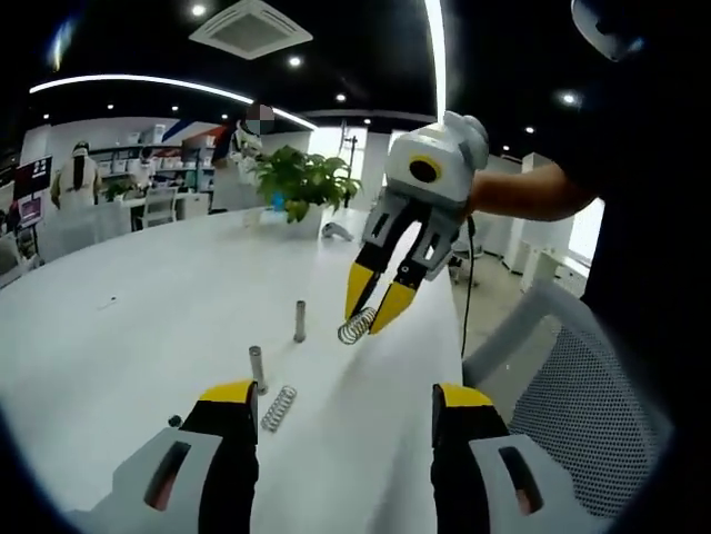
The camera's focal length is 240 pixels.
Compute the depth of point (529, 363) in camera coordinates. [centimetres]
~21.9 centimetres.
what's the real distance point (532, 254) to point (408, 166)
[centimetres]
~441.1 centimetres.
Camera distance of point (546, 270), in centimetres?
~279.4 centimetres.
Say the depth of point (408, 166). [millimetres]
~161 millimetres.
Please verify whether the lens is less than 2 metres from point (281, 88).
No.
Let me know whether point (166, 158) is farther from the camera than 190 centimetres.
Yes.
